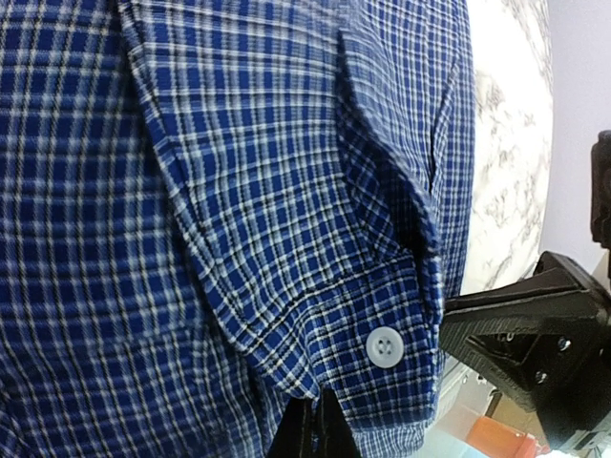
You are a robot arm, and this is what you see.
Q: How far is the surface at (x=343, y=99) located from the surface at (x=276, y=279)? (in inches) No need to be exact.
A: It's about 2 inches.
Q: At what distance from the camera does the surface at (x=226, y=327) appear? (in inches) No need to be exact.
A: 3 inches, roughly.
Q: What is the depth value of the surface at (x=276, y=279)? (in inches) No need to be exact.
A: I'd estimate 4 inches.
